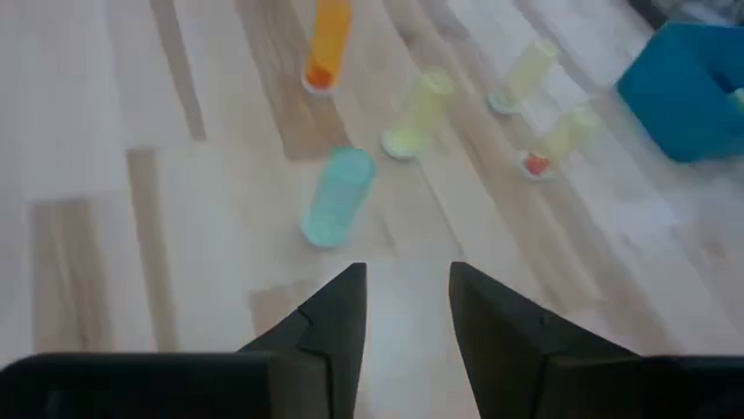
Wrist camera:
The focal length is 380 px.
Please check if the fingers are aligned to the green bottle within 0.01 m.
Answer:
no
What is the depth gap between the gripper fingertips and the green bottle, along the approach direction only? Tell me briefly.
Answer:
0.072 m more.
